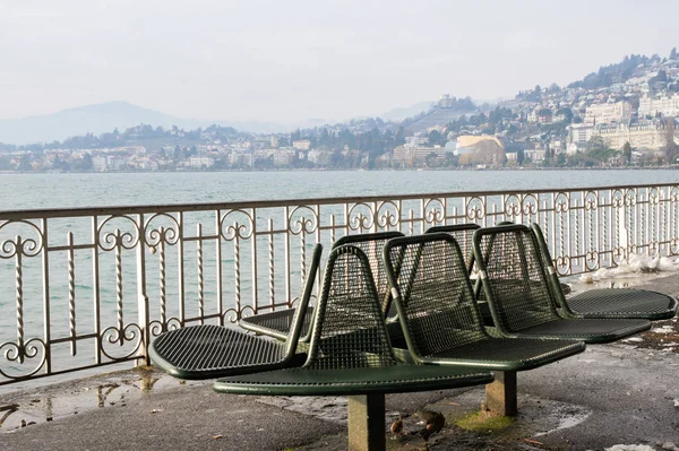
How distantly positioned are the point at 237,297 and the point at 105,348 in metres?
5.72

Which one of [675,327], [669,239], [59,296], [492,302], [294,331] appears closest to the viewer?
[294,331]

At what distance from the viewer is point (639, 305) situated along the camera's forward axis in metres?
4.77

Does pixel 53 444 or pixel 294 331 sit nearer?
pixel 294 331

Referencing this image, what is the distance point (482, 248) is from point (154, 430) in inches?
84.6

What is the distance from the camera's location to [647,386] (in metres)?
5.34

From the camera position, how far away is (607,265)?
13352 mm

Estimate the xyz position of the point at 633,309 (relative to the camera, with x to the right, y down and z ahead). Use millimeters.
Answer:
(1735, 495, 4688)

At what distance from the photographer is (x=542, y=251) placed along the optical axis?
4855mm

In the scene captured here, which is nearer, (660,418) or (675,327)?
(660,418)

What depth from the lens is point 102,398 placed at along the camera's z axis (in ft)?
17.3

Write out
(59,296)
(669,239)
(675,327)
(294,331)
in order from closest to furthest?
(294,331) → (675,327) → (669,239) → (59,296)

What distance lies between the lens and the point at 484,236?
181 inches

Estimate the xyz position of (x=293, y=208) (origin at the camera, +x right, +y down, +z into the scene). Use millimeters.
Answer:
(-502, -186, 8688)

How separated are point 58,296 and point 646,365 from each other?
844 inches

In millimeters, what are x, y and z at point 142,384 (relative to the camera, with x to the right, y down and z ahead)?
(-1401, 1132, 5629)

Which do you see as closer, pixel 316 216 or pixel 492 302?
pixel 492 302

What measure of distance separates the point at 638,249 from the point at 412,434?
10.4 metres

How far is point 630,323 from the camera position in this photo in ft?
14.0

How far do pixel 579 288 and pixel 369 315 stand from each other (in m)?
7.39

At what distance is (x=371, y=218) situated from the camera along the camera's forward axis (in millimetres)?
8812

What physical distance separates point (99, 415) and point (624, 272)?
8914 mm

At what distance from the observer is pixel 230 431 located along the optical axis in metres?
4.48
